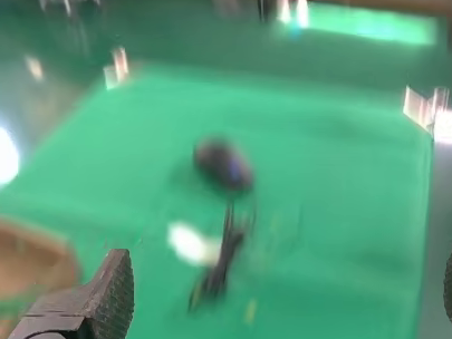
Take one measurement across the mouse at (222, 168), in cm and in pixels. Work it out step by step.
Physical span ≈ 5.0 cm
Endpoints: (212, 179), (238, 152)
Apparent span = √((238 − 212)² + (179 − 152)²) = 37 px
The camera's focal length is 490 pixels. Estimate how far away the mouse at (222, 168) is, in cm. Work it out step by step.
Depth = focal length × physical span / apparent span = 490 × 5.0 / 37 = 66.2 cm
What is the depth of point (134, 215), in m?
0.583
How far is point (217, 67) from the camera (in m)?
0.788
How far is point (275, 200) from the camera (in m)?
0.596
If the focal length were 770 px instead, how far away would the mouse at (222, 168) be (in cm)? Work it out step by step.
Depth = focal length × physical span / apparent span = 770 × 5.0 / 37 = 104.1 cm
